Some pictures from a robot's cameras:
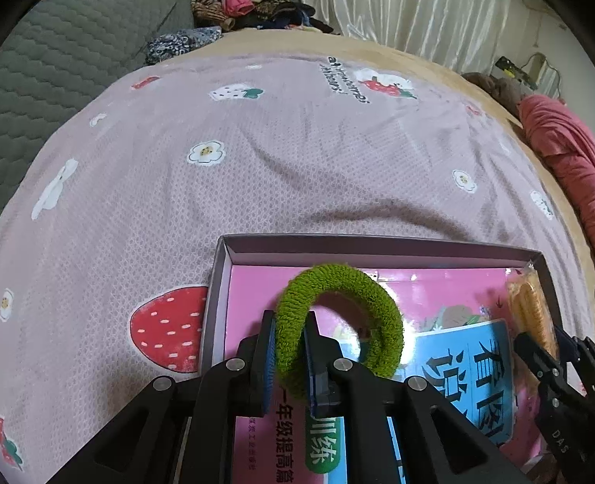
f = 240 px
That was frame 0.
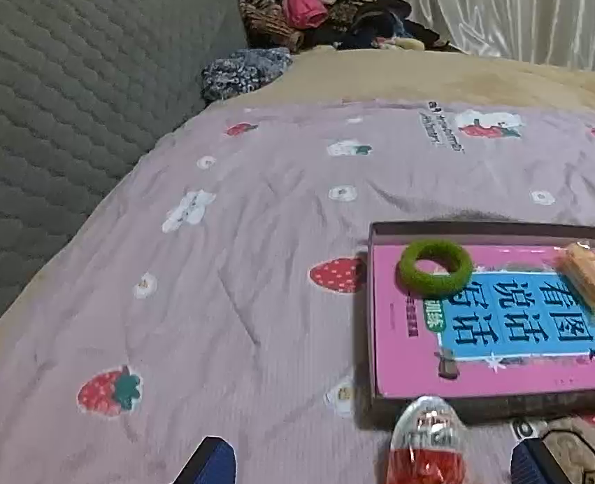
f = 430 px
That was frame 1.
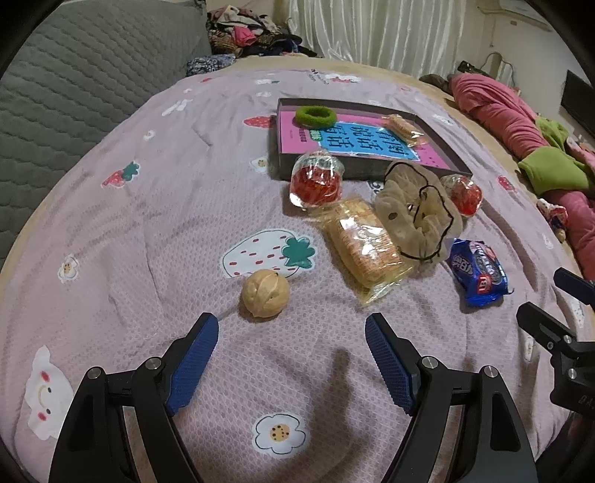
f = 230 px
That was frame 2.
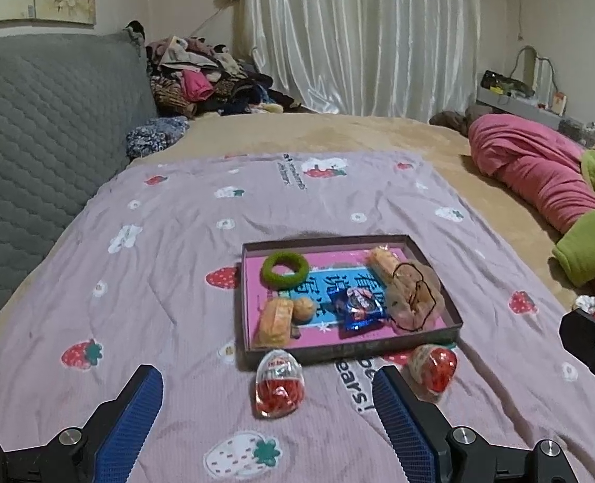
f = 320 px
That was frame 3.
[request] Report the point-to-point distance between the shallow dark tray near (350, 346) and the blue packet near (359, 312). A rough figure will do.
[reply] roughly 0.06 m
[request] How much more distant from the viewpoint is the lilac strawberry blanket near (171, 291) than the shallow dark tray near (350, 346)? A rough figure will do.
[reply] roughly 0.10 m
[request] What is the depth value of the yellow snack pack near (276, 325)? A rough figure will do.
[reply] roughly 0.39 m
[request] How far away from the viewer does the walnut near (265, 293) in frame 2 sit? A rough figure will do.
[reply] roughly 0.15 m
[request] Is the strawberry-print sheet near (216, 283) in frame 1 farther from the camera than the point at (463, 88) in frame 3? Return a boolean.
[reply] false
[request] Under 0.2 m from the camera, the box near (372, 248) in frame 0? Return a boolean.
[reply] true
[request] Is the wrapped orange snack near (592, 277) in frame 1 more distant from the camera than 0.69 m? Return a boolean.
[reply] false
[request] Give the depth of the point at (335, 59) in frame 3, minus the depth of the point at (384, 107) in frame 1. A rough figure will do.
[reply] 1.48 m
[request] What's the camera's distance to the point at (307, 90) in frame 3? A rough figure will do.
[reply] roughly 2.40 m
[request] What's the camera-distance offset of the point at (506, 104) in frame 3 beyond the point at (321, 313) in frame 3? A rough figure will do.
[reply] roughly 1.81 m
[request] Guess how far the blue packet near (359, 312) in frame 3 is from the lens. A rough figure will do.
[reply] roughly 0.43 m
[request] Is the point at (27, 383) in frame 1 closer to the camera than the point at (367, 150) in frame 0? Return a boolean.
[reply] false
